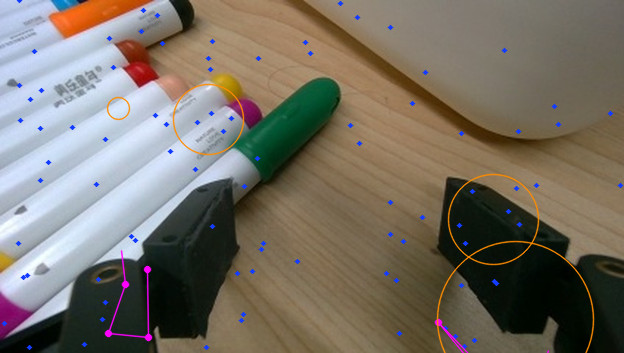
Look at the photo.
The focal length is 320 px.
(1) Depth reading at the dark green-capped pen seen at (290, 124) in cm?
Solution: 11.5
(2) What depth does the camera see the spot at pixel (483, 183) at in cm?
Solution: 11.7
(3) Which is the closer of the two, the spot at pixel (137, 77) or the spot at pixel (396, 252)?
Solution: spot at pixel (396, 252)
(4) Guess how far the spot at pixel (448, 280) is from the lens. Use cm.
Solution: 10.1
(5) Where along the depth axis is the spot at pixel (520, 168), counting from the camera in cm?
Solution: 12.0
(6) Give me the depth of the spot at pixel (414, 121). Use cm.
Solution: 13.1
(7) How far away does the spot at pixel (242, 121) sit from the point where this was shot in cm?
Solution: 11.7
